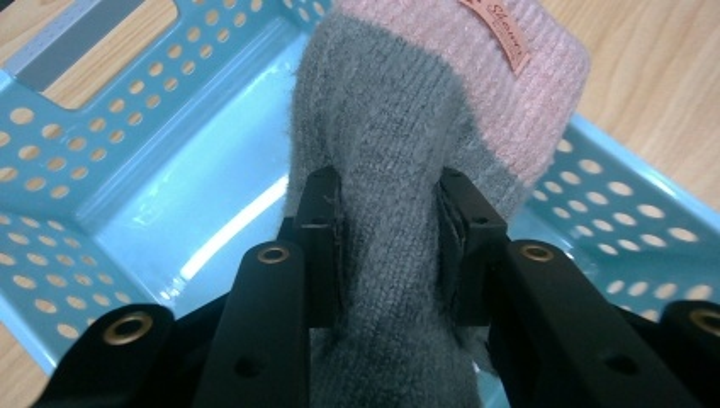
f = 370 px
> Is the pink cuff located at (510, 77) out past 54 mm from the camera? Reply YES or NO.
YES
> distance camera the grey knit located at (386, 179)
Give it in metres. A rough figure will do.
Around 0.09 m
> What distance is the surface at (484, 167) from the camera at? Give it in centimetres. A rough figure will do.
Around 11 cm
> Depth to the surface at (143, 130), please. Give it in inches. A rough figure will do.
Around 9 in
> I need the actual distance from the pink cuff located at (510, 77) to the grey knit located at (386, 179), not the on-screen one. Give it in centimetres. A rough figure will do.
Around 5 cm
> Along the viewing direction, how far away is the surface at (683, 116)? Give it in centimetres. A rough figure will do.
Around 24 cm
